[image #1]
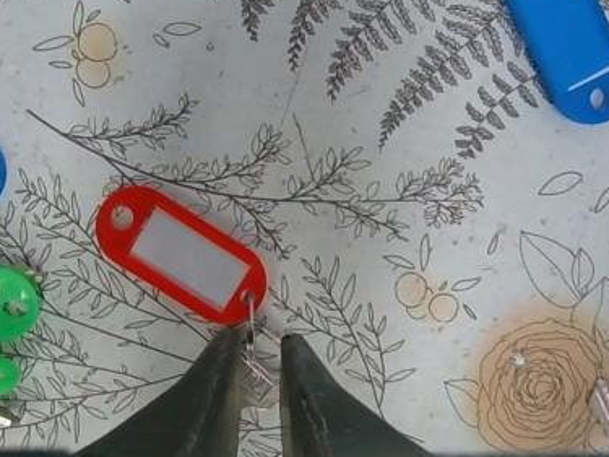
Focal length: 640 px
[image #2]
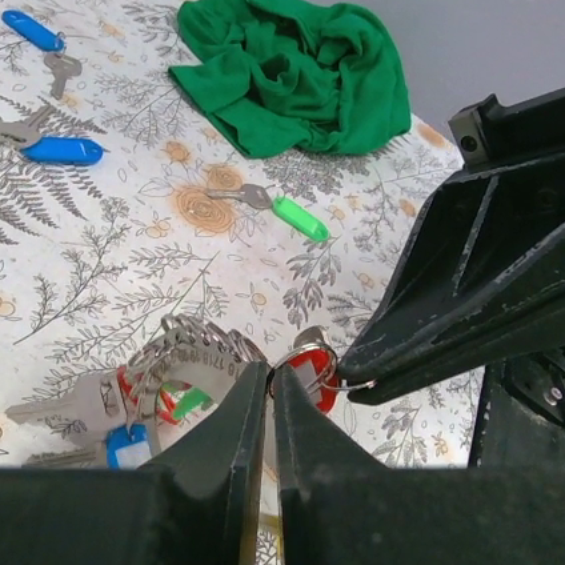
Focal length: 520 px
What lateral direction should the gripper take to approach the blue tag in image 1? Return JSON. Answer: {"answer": "right"}
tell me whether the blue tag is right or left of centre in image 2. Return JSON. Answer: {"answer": "left"}
